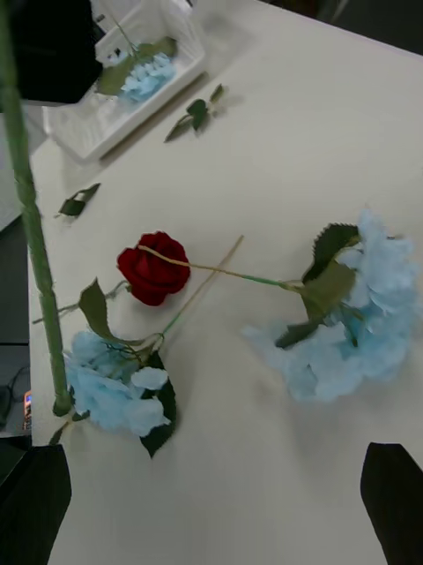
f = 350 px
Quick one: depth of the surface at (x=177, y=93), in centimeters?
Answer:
I'd estimate 71.1 cm.
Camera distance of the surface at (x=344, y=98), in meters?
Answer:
Depth: 0.483 m.
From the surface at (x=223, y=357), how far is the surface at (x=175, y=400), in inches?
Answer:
The distance is about 2.9 in.
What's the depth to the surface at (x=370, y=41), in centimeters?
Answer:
I'd say 51.2 cm.
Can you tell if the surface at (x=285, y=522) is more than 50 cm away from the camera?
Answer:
nope
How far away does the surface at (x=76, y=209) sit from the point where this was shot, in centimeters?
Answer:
The depth is 71.0 cm.
